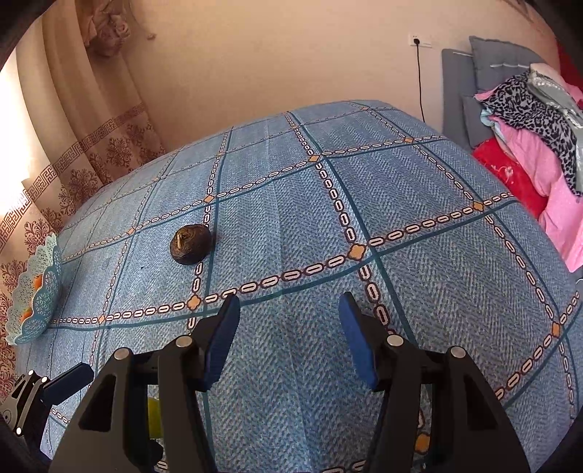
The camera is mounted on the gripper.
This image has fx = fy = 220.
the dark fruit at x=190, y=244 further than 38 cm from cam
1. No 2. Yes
1.
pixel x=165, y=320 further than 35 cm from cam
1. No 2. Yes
1.
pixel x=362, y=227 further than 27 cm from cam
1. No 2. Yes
1.
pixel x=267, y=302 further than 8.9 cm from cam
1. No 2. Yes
2.
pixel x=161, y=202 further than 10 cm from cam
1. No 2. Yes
2.
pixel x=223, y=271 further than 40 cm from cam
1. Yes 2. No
2.
